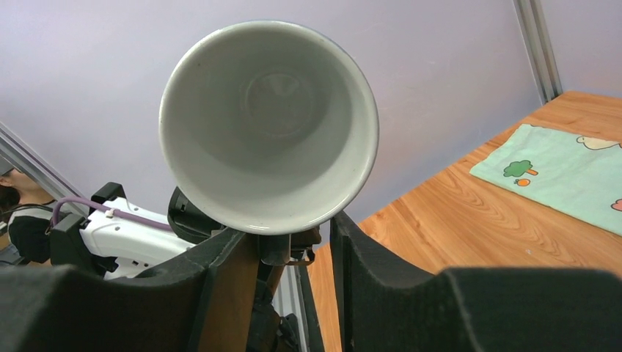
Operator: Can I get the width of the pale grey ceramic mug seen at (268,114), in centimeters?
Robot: 6.7
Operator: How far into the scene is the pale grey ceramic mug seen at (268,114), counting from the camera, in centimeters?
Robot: 13.9
